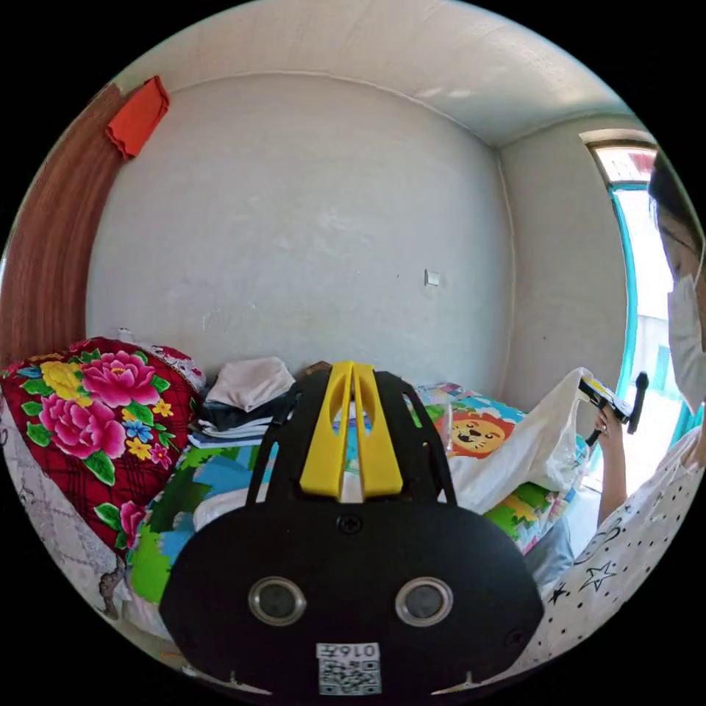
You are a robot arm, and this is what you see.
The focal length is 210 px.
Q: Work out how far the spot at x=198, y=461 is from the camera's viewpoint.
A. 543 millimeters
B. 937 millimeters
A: A.
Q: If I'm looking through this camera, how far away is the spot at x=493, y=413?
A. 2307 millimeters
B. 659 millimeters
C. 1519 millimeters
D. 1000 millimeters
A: D.
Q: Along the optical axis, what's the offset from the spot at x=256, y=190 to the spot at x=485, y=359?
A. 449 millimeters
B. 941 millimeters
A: B.
